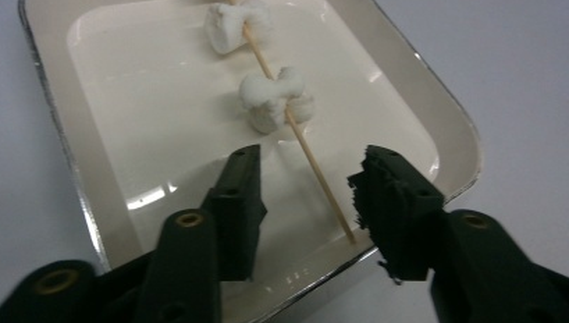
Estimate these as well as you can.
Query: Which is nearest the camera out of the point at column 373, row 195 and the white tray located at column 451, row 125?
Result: That would be the point at column 373, row 195.
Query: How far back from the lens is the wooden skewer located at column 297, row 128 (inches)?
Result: 4.7 in from the camera.
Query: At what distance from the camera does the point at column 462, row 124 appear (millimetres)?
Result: The point at column 462, row 124 sits about 135 mm away.
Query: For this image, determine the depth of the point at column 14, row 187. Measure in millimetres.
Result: The depth is 96 mm.
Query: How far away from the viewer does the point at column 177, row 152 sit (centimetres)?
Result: Approximately 11.4 cm.
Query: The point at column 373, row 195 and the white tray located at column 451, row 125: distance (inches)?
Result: Approximately 3.2 in.
